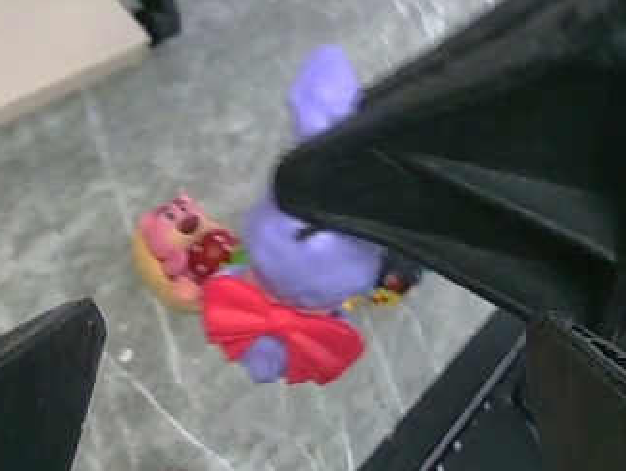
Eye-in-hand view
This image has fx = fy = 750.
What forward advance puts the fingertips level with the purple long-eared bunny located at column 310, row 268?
About 26 mm.
